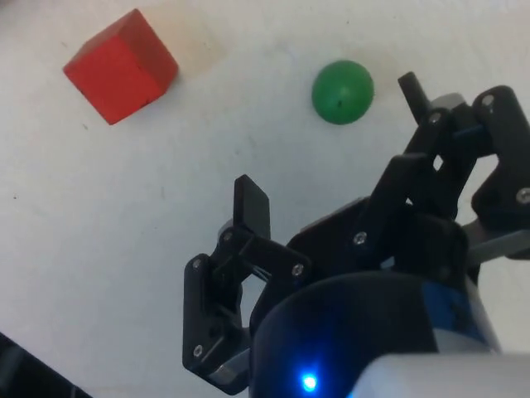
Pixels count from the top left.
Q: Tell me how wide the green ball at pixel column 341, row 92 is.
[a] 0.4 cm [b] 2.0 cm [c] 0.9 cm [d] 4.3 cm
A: d
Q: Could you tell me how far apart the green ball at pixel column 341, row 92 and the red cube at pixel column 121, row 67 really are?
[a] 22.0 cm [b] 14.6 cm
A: b
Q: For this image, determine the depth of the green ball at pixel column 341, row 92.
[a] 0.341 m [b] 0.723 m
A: a
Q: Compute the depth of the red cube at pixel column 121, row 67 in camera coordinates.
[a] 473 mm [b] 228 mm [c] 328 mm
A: c
